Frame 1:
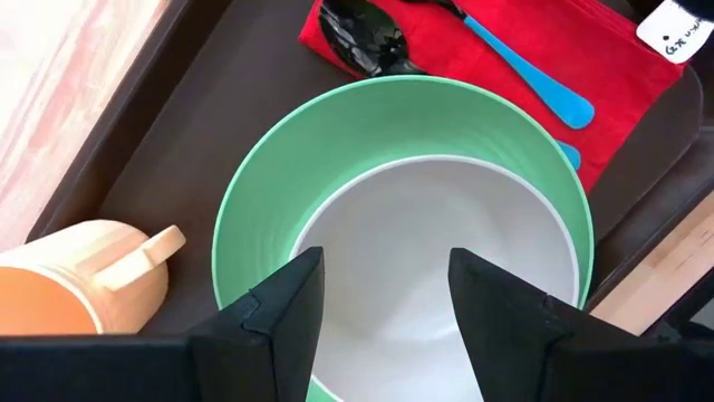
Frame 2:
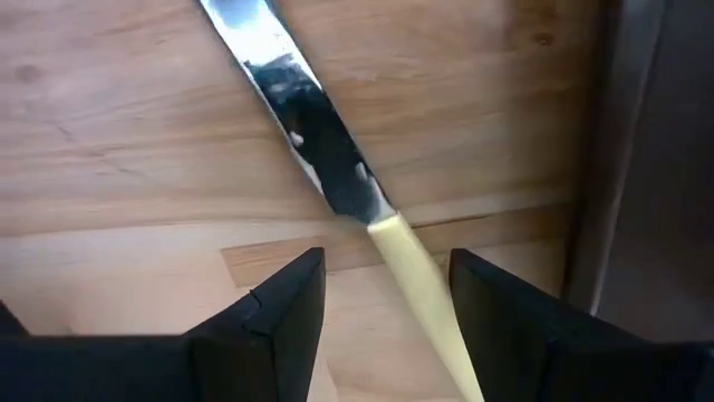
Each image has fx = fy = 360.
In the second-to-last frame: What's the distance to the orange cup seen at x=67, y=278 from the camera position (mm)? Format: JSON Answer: {"value_mm": 180}
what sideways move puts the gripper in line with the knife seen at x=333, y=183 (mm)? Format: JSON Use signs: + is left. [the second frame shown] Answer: {"left_mm": 17}
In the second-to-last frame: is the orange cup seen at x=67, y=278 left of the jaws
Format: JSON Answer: {"value": true}
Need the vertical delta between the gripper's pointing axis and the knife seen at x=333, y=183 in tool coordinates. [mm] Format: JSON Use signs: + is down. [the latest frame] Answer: {"down_mm": -28}
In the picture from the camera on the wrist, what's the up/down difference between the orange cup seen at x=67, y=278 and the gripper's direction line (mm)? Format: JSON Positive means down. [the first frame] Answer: {"down_mm": 41}
